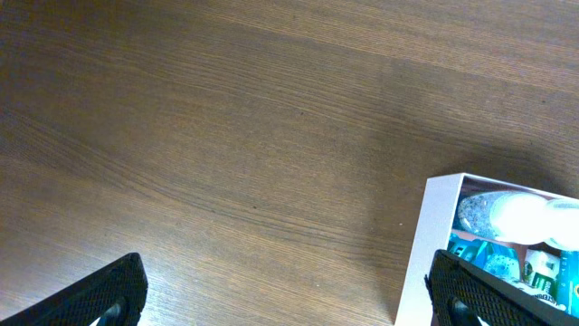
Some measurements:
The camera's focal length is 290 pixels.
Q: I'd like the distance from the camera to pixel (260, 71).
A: About 42 cm.
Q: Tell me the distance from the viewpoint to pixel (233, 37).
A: About 43 cm.
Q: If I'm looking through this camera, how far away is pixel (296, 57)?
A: About 42 cm.
